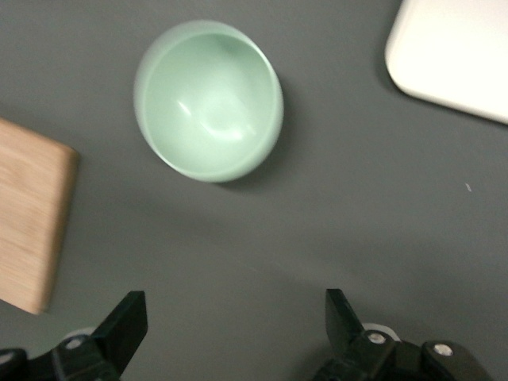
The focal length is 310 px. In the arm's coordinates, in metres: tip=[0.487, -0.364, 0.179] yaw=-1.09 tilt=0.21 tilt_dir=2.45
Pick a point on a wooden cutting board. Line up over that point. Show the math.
Wooden cutting board: pixel (37, 166)
Where the gripper would land: (278, 222)
Offset right in the picture ≈ -0.294 m
Offset up in the picture ≈ 0.065 m
Picture right, in the arm's axes = (cos(yaw), sin(yaw)) = (cos(-1.09), sin(-1.09)) = (0.462, -0.887)
Picture up, in the arm's axes = (-sin(yaw), cos(yaw)) = (0.887, 0.462)
Move = offset right × picture right + offset up × picture up = -0.294 × (0.462, -0.887) + 0.065 × (0.887, 0.462) = (-0.078, 0.291) m
New position = tip + move = (0.487, -0.364) + (-0.078, 0.291) = (0.409, -0.073) m
Length of the move = √((-0.078)² + 0.291²) = 0.301 m
Lined up already (within 0.02 m)? 0.301 ≥ 0.02, so no
